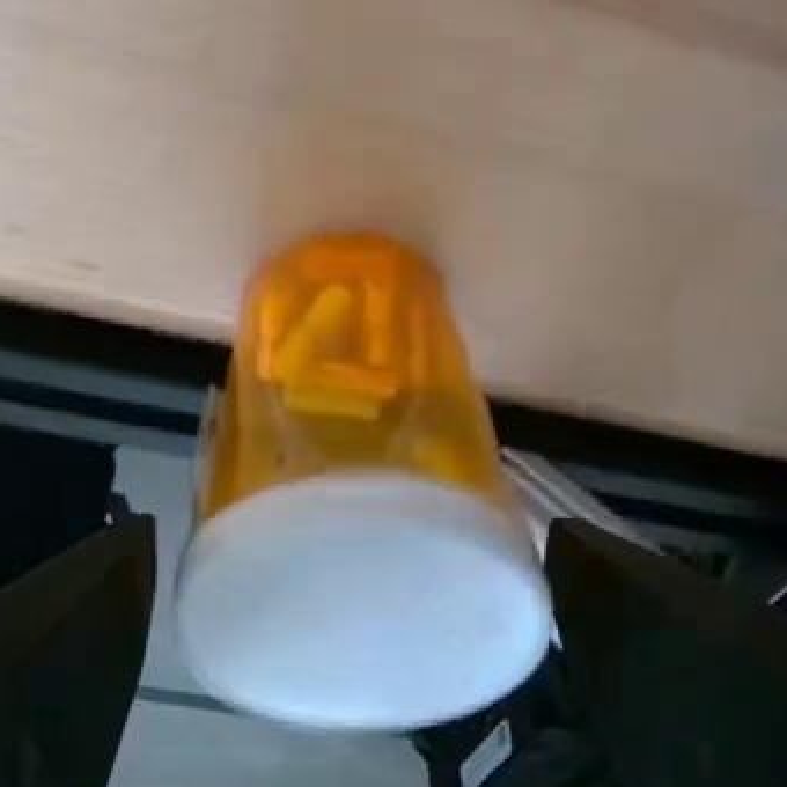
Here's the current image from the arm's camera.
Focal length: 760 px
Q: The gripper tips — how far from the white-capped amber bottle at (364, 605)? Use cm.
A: 1.6cm
